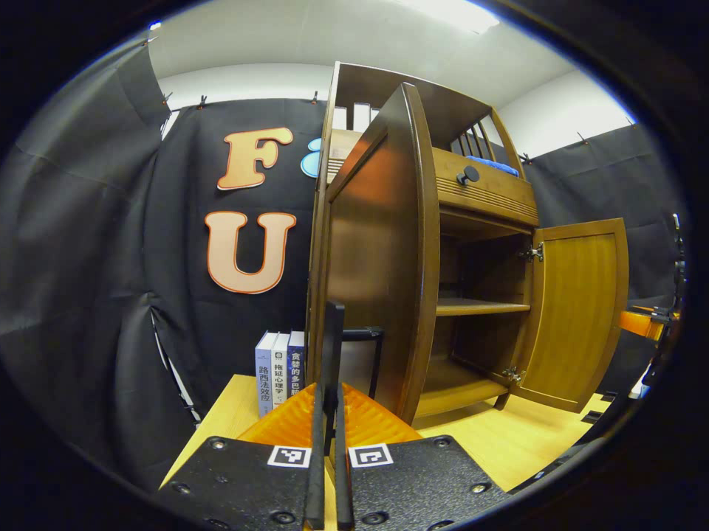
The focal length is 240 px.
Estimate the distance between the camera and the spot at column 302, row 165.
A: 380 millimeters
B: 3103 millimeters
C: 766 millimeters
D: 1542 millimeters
C

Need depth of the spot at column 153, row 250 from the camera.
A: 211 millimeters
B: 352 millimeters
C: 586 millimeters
C

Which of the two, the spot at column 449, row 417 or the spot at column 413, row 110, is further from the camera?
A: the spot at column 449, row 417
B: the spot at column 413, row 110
A

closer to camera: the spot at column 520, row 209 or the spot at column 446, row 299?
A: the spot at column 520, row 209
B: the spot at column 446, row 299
A

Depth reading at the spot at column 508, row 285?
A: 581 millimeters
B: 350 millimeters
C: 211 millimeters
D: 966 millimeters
A

